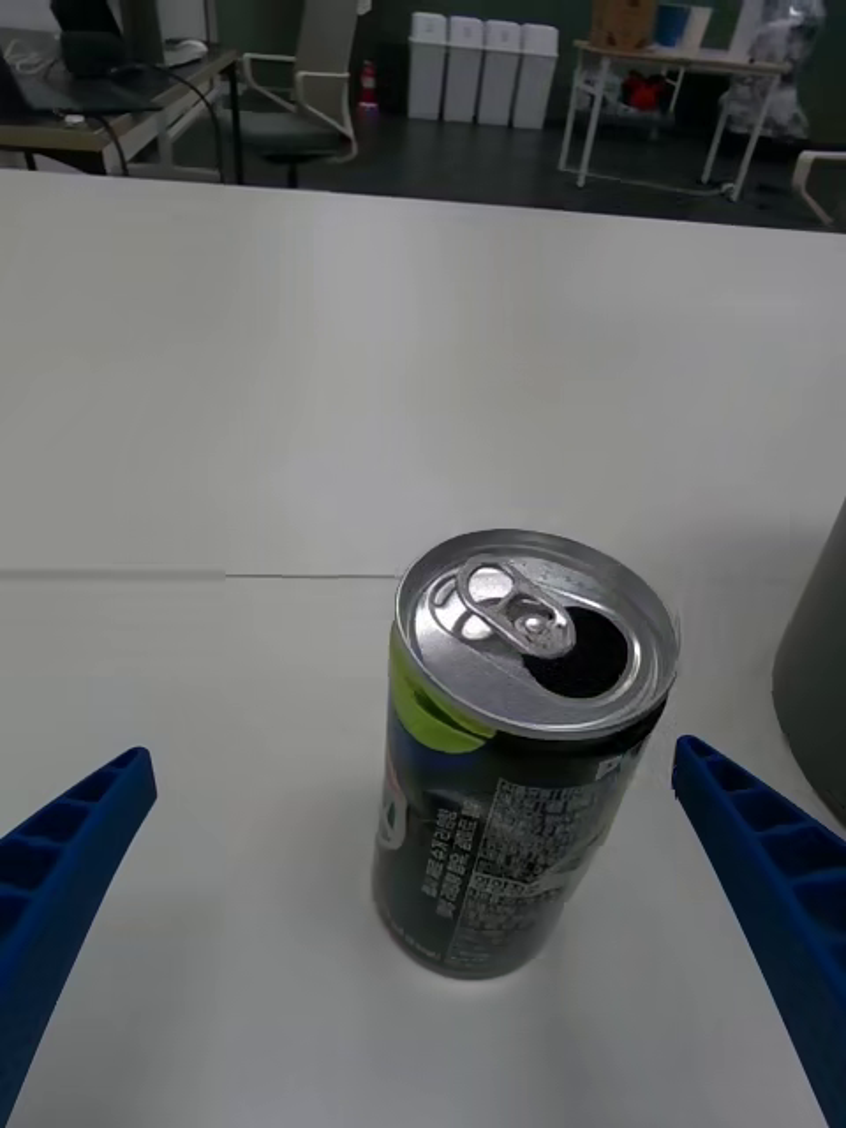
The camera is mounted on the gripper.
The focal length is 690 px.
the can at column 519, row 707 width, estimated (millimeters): 48
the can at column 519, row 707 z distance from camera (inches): 4.4
